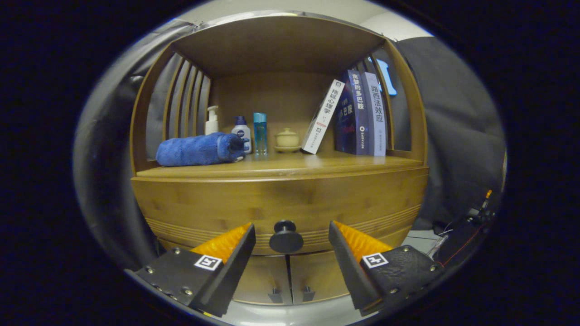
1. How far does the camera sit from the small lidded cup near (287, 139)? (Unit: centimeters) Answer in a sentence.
Along the camera's viewing axis, the small lidded cup near (287, 139) is 41.2 cm out.
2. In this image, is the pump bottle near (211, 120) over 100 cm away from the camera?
No.
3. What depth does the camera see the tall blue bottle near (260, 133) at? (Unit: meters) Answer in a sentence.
The estimated depth of the tall blue bottle near (260, 133) from the camera is 0.427 m.
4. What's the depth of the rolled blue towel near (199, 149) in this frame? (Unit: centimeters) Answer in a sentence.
The rolled blue towel near (199, 149) sits 21.4 cm from the camera.
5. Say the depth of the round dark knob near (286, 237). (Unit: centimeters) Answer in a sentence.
The distance from the camera to the round dark knob near (286, 237) is 13.8 cm.
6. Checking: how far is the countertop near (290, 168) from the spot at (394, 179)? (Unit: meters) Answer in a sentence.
The countertop near (290, 168) and the spot at (394, 179) sit about 0.155 m from each other.
